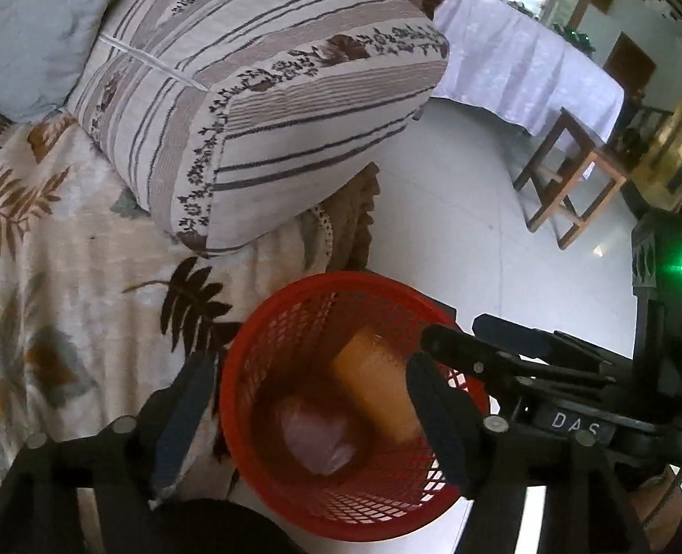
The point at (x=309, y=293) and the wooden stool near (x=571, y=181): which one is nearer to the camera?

The point at (x=309, y=293) is the nearer one.

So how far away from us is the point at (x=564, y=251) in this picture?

Close to 1.246 m.

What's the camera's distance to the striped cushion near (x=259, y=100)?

The striped cushion near (x=259, y=100) sits about 0.186 m away.

